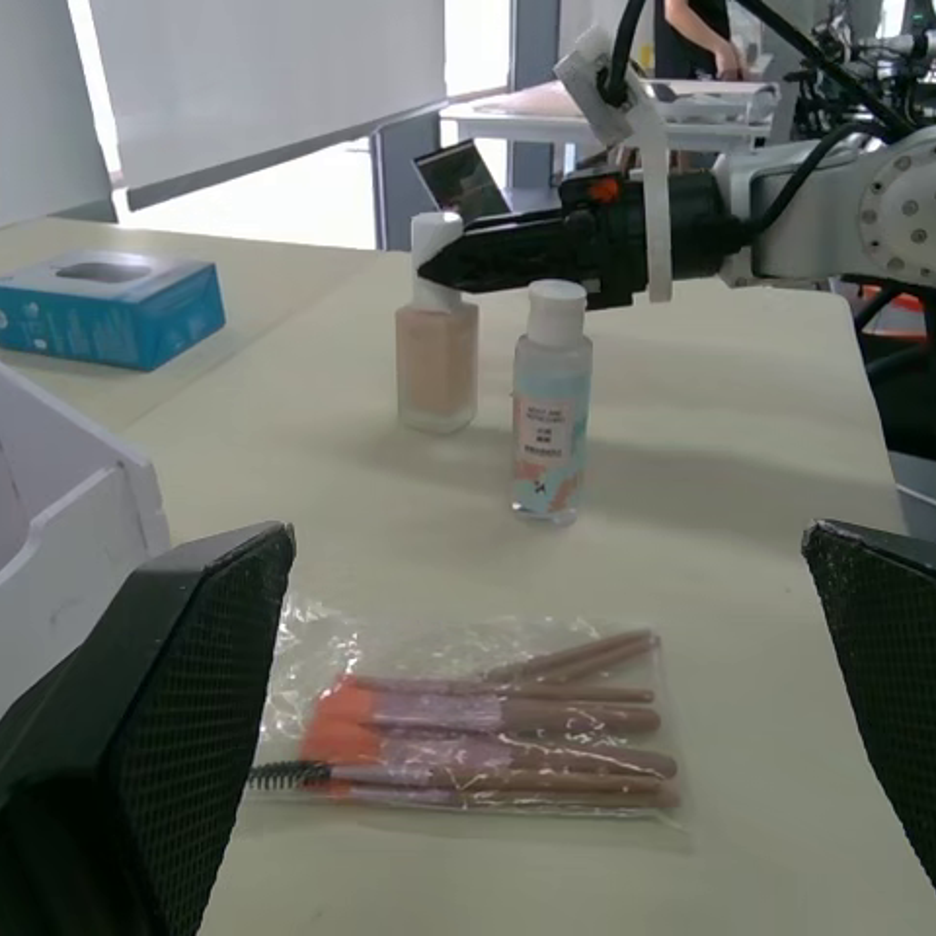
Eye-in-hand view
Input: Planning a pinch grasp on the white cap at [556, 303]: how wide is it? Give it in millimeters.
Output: Approx. 21 millimetres.
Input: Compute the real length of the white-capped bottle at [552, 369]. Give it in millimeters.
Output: Approx. 105 millimetres.
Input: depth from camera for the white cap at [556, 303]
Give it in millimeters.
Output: Approx. 295 millimetres.
